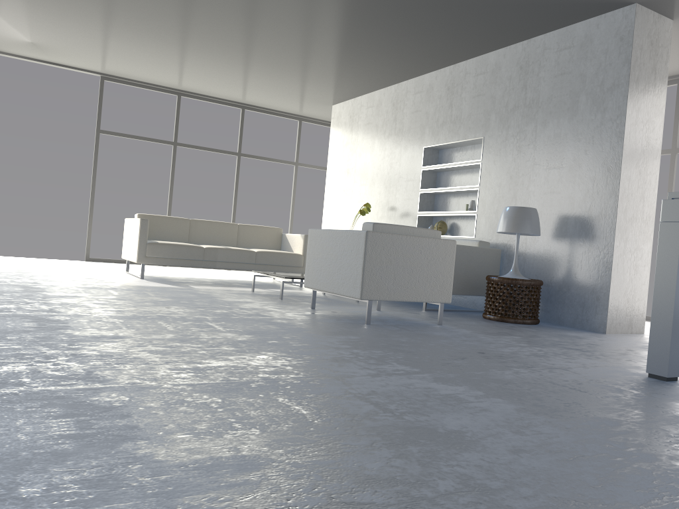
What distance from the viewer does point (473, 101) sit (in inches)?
232

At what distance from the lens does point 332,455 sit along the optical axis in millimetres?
1320

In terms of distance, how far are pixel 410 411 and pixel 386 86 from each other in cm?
603

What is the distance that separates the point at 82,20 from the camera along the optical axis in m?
5.85

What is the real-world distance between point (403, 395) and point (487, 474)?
0.66 meters

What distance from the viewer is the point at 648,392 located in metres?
2.35

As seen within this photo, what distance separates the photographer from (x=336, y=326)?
3517 mm

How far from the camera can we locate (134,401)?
1.60 metres

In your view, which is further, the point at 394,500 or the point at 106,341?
the point at 106,341

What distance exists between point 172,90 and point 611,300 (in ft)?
21.0

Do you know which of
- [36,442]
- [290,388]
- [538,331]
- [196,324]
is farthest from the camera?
[538,331]

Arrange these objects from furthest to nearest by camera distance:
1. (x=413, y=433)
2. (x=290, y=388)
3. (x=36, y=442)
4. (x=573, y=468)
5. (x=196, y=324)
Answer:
(x=196, y=324), (x=290, y=388), (x=413, y=433), (x=573, y=468), (x=36, y=442)

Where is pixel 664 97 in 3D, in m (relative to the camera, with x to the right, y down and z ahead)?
(2.57, -1.24, 4.65)

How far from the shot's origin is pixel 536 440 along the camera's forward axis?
1571 mm

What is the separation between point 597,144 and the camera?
4614 millimetres

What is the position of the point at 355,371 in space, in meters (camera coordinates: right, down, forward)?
(0.06, 0.45, 2.26)

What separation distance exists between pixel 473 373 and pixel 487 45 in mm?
4066

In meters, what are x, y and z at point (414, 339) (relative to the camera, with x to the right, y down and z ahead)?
(0.42, 0.47, 3.28)

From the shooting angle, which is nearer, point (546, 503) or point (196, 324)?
point (546, 503)

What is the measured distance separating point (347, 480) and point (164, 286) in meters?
4.26

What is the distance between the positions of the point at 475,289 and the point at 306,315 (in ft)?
6.36

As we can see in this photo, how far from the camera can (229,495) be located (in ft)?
3.50

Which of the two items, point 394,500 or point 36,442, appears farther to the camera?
point 36,442
